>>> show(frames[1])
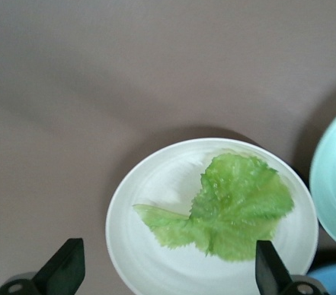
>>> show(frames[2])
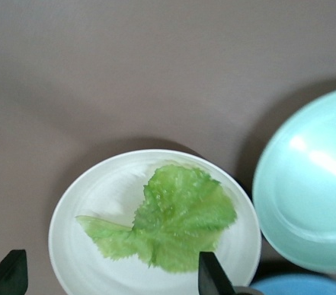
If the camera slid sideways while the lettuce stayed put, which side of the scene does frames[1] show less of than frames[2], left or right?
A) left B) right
B
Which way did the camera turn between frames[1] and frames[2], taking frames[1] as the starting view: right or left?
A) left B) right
B
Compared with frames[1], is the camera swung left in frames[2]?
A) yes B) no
B
